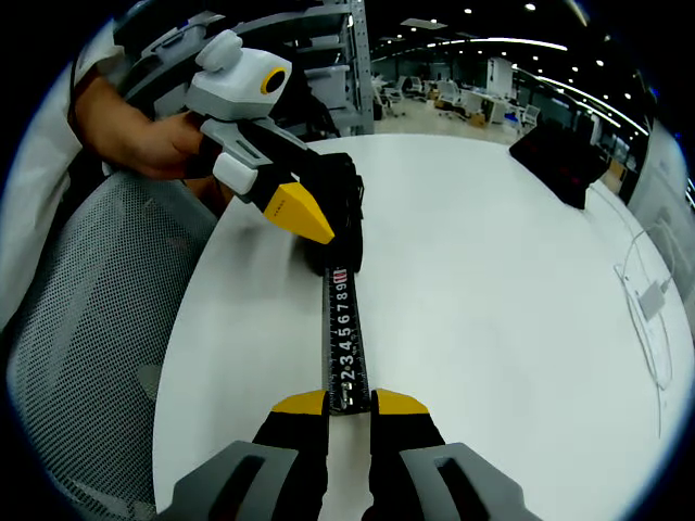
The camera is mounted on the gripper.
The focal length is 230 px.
Between the spot at pixel [201, 386] and the spot at pixel [394, 136], the one that lies farther from the camera is the spot at pixel [394, 136].
The distance of the spot at pixel [201, 386] from the spot at pixel [337, 442] is about 11.1 cm.
From the camera's viewpoint, the farther of the spot at pixel [505, 190] and the spot at pixel [463, 248] is the spot at pixel [505, 190].
From the viewpoint of this photo, the spot at pixel [307, 341] is 16.0 cm away.
